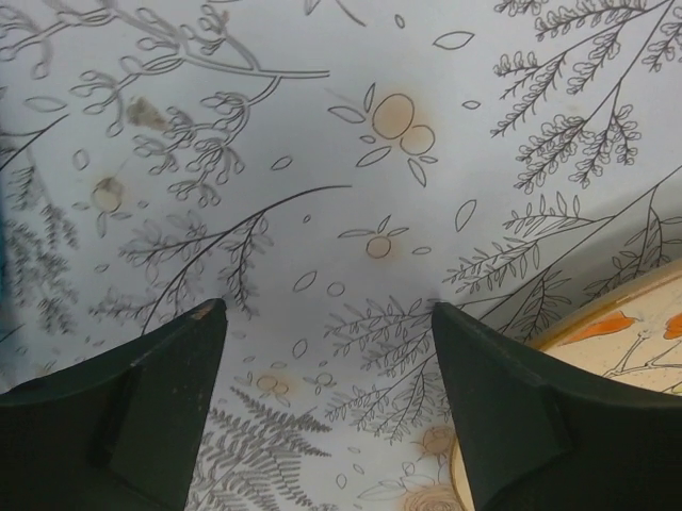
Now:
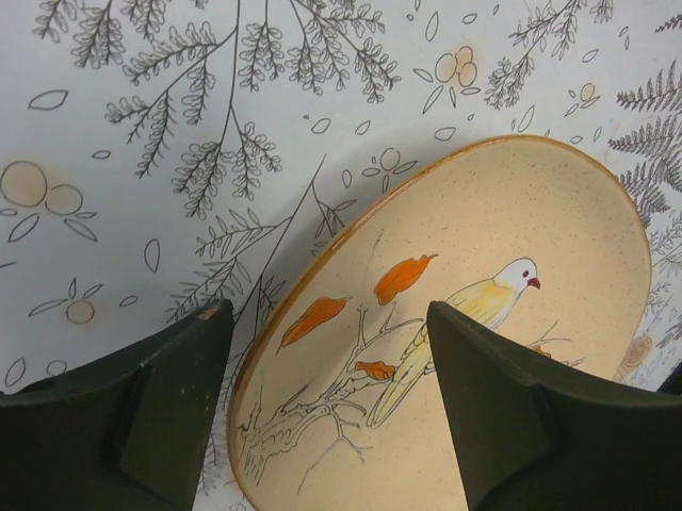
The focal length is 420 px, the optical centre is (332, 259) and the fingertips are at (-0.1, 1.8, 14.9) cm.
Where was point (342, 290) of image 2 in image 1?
[640, 310]
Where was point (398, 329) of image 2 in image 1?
[665, 368]
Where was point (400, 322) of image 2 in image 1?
[672, 362]
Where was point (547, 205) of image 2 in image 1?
out of view
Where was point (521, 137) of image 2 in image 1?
out of view
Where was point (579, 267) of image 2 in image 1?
out of view
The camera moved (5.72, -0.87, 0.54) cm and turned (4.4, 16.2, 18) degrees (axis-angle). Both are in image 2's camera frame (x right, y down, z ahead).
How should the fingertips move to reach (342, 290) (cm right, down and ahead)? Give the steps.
In image 1: (640, 310)
Lens distortion: small
Without the rotation = (640, 310) rotated by (-4.4, -16.2, -18) degrees = (493, 265)
Disparity in x = 493 - 342 = 151 px
Pixels from centre = 493 - 332 = 161 px
Depth = (focal length * move right - pixels from centre * move ahead) / disparity = (420 * 5.72 - 161 * 0.54) / 151 = (2402.4 - 86.94) / 151 = 2315.46 / 151 = 15.3 cm
Right of the camera = (x - centre x) * depth / focal length = (342 - 332) * 15.3 / 420 = 0.4 cm
Down from the camera = (y - centre y) * depth / focal length = (290 - 259) * 15.3 / 420 = 1.1 cm
Offset = (right, down, depth) - fingertips = (0.4, 1.1, 15.3) - (-0.1, 1.8, 14.9) = (0.5, -0.7, 0.4) cm
Between the fingers? maybe
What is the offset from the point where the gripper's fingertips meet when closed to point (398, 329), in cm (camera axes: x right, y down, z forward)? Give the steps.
In image 1: (665, 368)
Lens distortion: small
Without the rotation = (665, 368) rotated by (-4.4, -16.2, -18) degrees = (526, 306)
Disparity in x = 526 - 398 = 128 px
Pixels from centre = 526 - 332 = 194 px
Depth = (focal length * move right - pixels from centre * move ahead) / disparity = (420 * 5.72 - 194 * 0.54) / 128 = (2402.4 - 104.76) / 128 = 2297.64 / 128 = 18.0 cm
Right of the camera = (x - centre x) * depth / focal length = (398 - 332) * 18.0 / 420 = 2.8 cm
Down from the camera = (y - centre y) * depth / focal length = (329 - 259) * 18.0 / 420 = 3.0 cm
Offset = (right, down, depth) - fingertips = (2.8, 3.0, 18.0) - (-0.1, 1.8, 14.9) = (2.9, 1.2, 3.1) cm
Between the fingers? no
